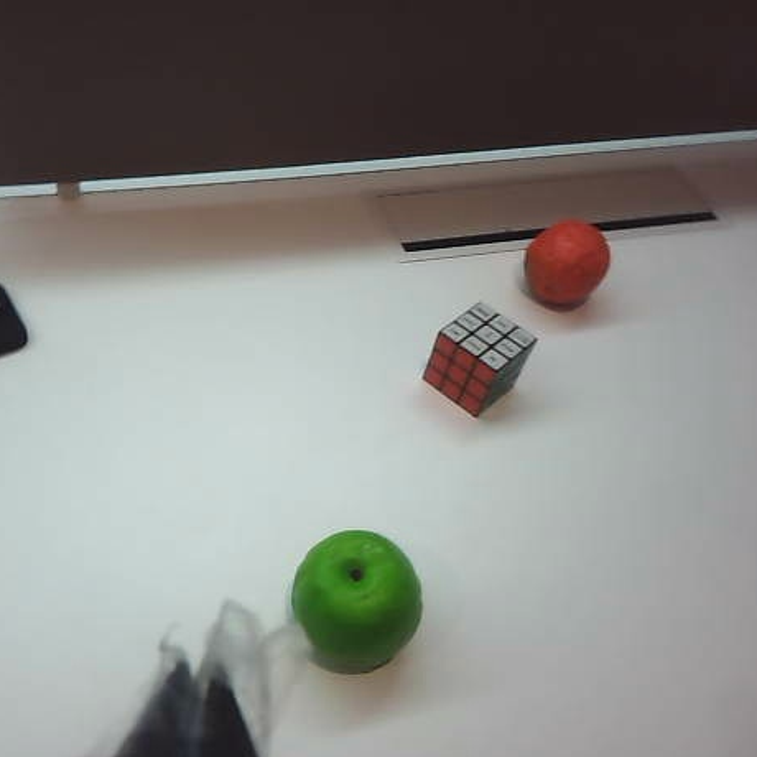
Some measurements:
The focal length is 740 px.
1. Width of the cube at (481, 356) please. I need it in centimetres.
7.6 centimetres
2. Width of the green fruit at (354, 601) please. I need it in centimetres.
7.6 centimetres
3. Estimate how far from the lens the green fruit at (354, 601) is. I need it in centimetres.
43.2 centimetres
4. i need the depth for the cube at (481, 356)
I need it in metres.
0.580 metres
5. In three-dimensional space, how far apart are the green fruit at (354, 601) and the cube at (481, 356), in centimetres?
24.0 centimetres
